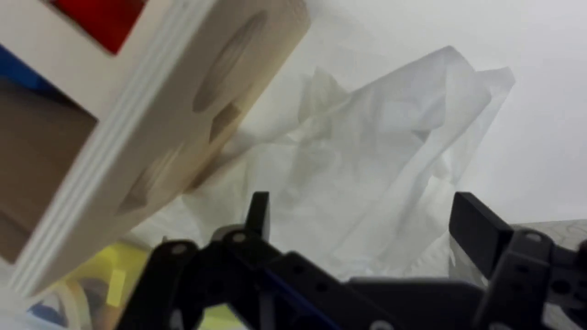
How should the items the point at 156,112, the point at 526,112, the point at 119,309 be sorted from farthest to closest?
the point at 119,309
the point at 526,112
the point at 156,112

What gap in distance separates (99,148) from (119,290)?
7.28 inches

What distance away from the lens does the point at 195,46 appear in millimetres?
90

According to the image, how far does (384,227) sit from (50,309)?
0.270 m

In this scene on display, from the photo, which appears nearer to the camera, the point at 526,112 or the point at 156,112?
the point at 156,112

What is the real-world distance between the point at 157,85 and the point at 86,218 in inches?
1.96

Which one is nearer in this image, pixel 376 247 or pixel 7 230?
pixel 7 230

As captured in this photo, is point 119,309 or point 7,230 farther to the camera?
point 119,309

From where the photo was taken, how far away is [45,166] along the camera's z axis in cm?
15.0

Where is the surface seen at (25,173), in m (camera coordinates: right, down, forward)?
(-0.112, 0.003, 0.140)

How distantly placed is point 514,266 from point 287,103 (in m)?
0.161

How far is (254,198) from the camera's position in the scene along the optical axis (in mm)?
147

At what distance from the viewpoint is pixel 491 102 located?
0.208m

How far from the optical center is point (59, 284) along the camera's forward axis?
0.245 m

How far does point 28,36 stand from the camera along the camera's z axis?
0.334 ft

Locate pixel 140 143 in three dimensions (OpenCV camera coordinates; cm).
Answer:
(-4.7, -0.7, 10.2)

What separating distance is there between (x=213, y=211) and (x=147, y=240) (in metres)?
0.061

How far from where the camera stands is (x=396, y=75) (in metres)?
0.209

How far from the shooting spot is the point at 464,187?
222mm

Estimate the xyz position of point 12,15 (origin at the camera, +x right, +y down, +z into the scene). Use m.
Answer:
(-0.085, -0.045, 0.101)

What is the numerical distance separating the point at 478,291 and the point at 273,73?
0.535ft

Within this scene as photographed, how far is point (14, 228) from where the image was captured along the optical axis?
11.7 centimetres

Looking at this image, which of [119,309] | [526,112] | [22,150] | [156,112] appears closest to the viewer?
[156,112]
